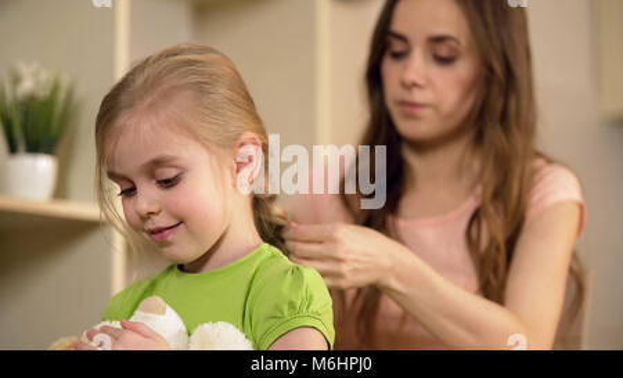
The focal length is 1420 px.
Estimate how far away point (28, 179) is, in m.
1.736
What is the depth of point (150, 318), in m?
1.357
